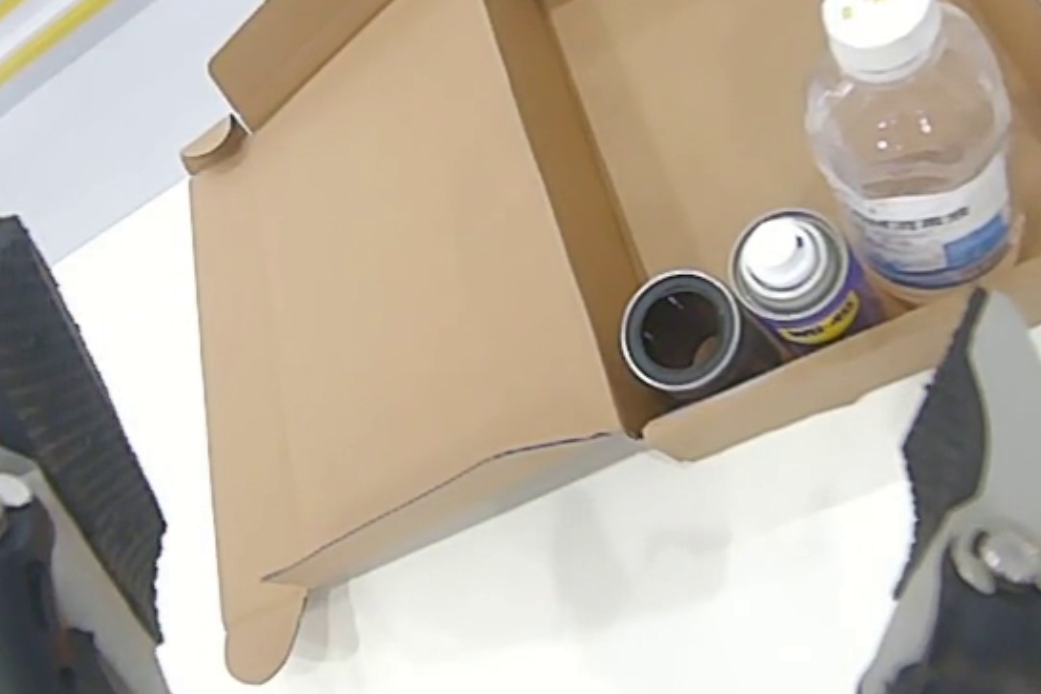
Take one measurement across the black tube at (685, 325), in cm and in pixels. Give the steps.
Physical size ≈ 5.2 cm
Edge pixels: (659, 277), (719, 389)
Size in the image = √((719 − 659)² + (389 − 277)²) = 127 px
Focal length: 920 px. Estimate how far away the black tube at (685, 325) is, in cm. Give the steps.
Distance from the camera = focal length × physical size / size in the image = 920 × 5.2 / 127 = 37.7 cm
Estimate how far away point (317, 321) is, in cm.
51.7
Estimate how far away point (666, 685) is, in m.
0.399
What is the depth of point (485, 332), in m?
0.435
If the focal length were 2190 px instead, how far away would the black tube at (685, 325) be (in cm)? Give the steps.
Distance from the camera = focal length × physical size / size in the image = 2190 × 5.2 / 127 = 89.7 cm
